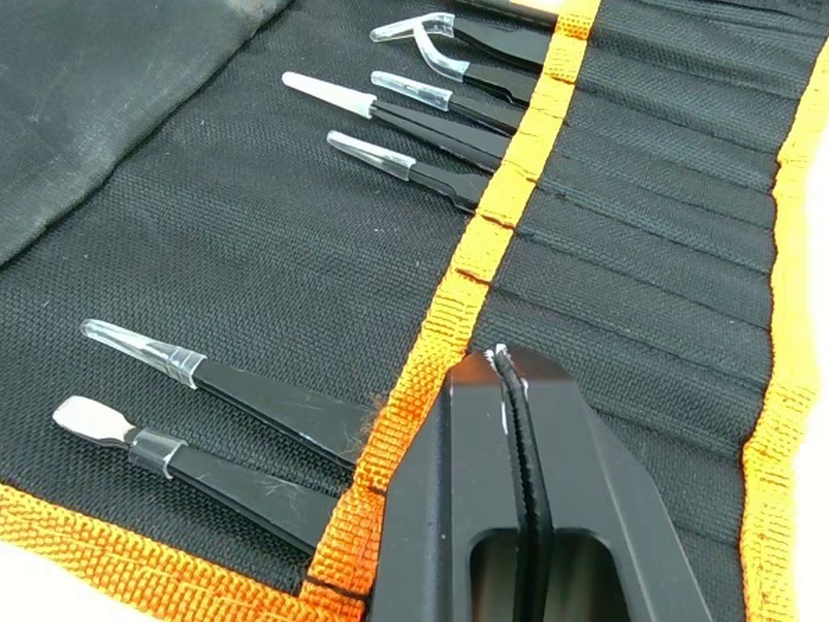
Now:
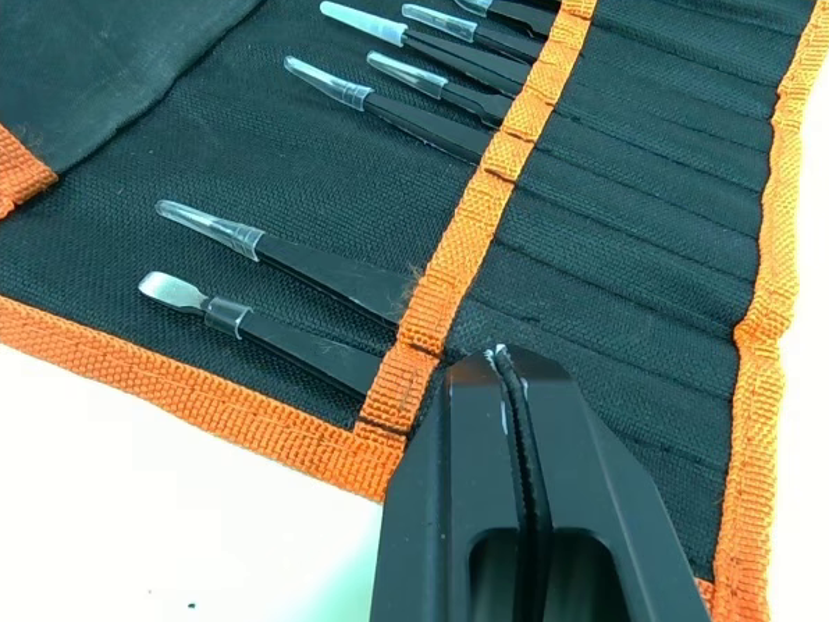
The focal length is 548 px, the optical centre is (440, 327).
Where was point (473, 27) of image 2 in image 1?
[448, 95]
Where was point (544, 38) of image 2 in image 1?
[525, 105]
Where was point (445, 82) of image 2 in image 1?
[413, 163]
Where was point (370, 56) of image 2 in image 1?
[331, 136]
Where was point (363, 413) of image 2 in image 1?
[312, 572]
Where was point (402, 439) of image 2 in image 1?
[359, 604]
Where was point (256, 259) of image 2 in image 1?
[194, 386]
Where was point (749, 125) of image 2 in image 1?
[749, 198]
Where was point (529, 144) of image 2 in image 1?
[507, 230]
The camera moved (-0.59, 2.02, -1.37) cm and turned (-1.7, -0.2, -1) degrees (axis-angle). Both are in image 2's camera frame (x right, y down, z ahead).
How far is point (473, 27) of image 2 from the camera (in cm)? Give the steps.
In image 1: (448, 95)
Lens distortion: small
With the camera's turn undone = (448, 95) rotated by (1.7, 0.2, 1) degrees = (454, 76)
Parallax in y = 76 - 27 = 49 px
Pixels from centre = 76 - 327 = -251 px
Depth = (focal length * move down - pixels from centre * move ahead) / parallax = (548 * 2.02 - (-251) * (-1.37)) / 49 = (1106.96 - 343.87) / 49 = 763.09 / 49 = 15.6 cm
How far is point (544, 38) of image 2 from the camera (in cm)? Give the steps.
In image 1: (525, 105)
Lens distortion: small
With the camera's turn undone = (525, 105) rotated by (1.7, 0.2, 1) degrees = (532, 87)
Parallax in y = 87 - 38 = 49 px
Pixels from centre = 87 - 327 = -240 px
Depth = (focal length * move down - pixels from centre * move ahead) / parallax = (548 * 2.02 - (-240) * (-1.37)) / 49 = (1106.96 - 328.8) / 49 = 778.16 / 49 = 15.9 cm
